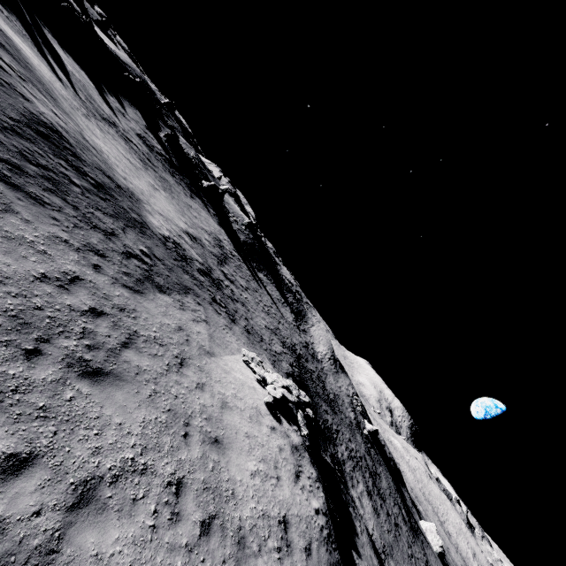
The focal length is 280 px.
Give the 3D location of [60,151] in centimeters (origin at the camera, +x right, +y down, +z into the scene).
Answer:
(-860, -508, 1095)

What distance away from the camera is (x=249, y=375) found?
14.4 meters

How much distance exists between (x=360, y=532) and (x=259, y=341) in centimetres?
1534

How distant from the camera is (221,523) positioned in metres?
6.70

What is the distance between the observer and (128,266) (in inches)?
420

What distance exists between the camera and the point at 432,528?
2280 inches

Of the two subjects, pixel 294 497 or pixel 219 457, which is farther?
pixel 294 497

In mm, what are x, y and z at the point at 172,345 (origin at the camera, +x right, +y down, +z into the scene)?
(-3857, 2184, 9914)

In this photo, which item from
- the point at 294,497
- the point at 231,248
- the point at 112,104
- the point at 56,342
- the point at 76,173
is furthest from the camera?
the point at 231,248

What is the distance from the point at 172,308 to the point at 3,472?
26.7 feet

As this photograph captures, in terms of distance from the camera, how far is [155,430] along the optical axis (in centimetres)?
677

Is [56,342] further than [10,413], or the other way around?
[56,342]

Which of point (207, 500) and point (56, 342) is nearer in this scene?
point (56, 342)

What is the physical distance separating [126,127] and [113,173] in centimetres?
2389

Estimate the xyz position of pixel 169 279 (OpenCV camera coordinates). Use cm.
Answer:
(-548, -19, 1364)

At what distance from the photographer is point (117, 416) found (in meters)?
6.11

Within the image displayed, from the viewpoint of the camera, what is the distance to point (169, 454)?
666 cm

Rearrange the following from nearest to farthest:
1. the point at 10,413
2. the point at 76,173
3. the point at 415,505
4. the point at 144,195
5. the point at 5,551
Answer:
1. the point at 5,551
2. the point at 10,413
3. the point at 76,173
4. the point at 144,195
5. the point at 415,505

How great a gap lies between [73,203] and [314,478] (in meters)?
14.0

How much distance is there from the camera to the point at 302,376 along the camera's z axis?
3972cm

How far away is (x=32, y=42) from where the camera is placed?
20469mm

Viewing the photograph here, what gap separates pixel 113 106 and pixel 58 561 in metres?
43.9

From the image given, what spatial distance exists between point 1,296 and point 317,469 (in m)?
13.7
